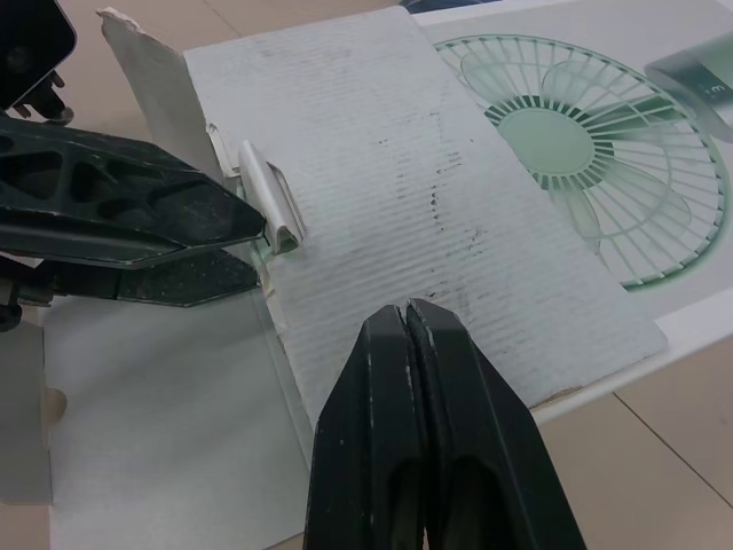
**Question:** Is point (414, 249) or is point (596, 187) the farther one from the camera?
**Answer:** point (596, 187)

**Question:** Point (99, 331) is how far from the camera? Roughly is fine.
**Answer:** 19 cm

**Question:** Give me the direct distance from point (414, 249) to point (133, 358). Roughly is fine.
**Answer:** 14 cm

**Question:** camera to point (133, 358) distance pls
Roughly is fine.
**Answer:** 18 cm

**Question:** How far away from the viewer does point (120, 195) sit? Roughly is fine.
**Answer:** 10 cm

